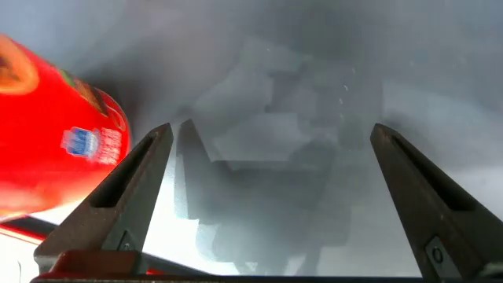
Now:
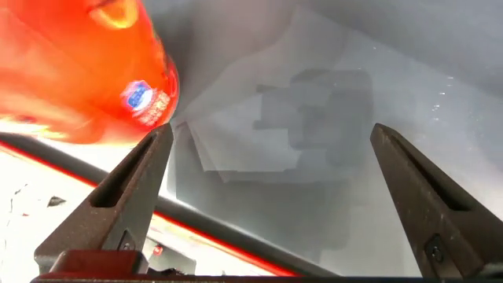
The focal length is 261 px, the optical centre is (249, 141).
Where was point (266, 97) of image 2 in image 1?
[162, 120]
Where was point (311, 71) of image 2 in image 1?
[205, 86]
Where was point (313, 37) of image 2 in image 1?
[205, 52]
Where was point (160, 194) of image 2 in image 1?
hidden
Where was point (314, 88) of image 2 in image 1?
[209, 103]
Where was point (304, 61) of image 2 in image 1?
[197, 78]
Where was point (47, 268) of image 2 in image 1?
on the gripper
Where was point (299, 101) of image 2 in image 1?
[194, 119]
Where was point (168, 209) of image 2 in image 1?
hidden
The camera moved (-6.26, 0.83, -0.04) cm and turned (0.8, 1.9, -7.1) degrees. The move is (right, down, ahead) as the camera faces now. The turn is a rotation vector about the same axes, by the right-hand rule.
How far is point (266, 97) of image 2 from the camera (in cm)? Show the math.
Same point in image 1: (162, 120)
Lens distortion: small
Corrected for the turn = (162, 120) rotated by (-0.8, -1.9, 7.1) degrees = (156, 112)
Parallax in x = 156 - 266 = -110 px
Pixels from centre = 156 - 249 = -93 px
Depth = (focal length * move right - pixels from centre * move ahead) / parallax = (261 * (-6.26) - (-93) * (-0.04)) / (-110) = (-1633.86 - 3.72) / (-110) = -1637.58 / (-110) = 14.9 cm
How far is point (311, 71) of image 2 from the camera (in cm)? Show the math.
Same point in image 1: (205, 86)
Lens distortion: small
Corrected for the turn = (205, 86) rotated by (-0.8, -1.9, 7.1) degrees = (203, 84)
Parallax in x = 203 - 311 = -108 px
Pixels from centre = 203 - 249 = -46 px
Depth = (focal length * move right - pixels from centre * move ahead) / parallax = (261 * (-6.26) - (-46) * (-0.04)) / (-108) = (-1633.86 - 1.84) / (-108) = -1635.7 / (-108) = 15.1 cm
